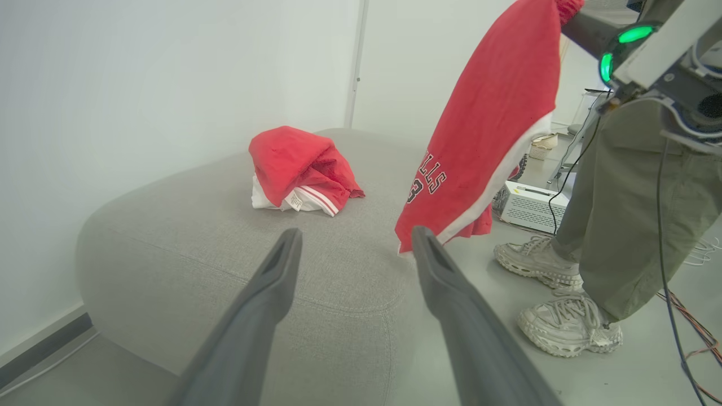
white box pixel:
(530, 206)
camera depth of pixel (643, 278):
57 cm
